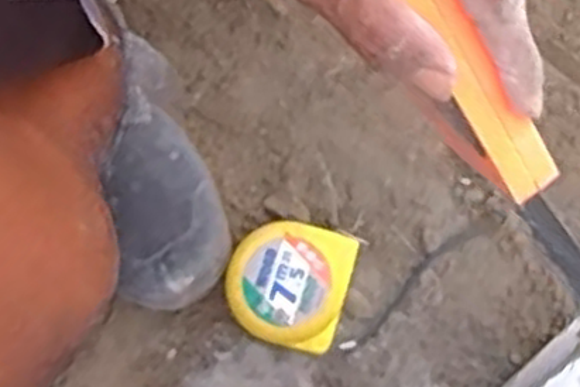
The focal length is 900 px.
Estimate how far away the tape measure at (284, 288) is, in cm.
56.7
